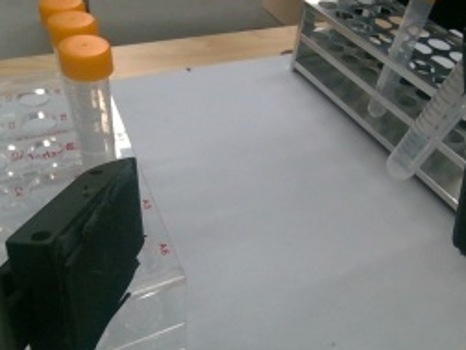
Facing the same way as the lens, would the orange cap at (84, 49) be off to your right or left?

left

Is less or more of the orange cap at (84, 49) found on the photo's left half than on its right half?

more

